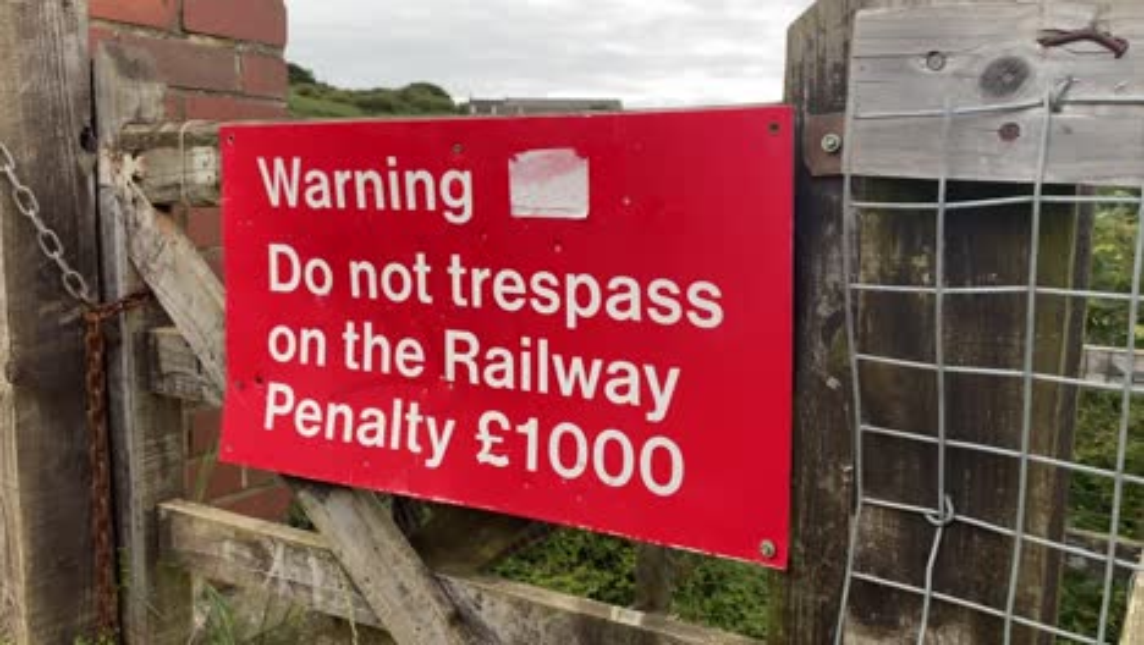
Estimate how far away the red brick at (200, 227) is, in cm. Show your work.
Edges: (202, 207), (202, 247)
True span ≈ 11.6 cm
Span in pixels = 247 − 207 = 40 px
Focal length ≈ 980 px
Distance from the camera = focal length × true span / span in pixels = 980 × 11.6 / 40 = 284.2 cm
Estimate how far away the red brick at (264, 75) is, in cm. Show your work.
Edges: (242, 75), (287, 75)
True span ≈ 13.8 cm
Span in pixels = 287 − 242 = 45 px
Distance from the camera = focal length × true span / span in pixels = 980 × 13.8 / 45 = 300.5 cm
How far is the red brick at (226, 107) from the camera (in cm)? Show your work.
Edges: (165, 104), (286, 110)
True span ≈ 35.0 cm
Span in pixels = √((286 − 165)² + (110 − 104)²) = 121 px
Distance from the camera = focal length × true span / span in pixels = 980 × 35.0 / 121 = 283.5 cm
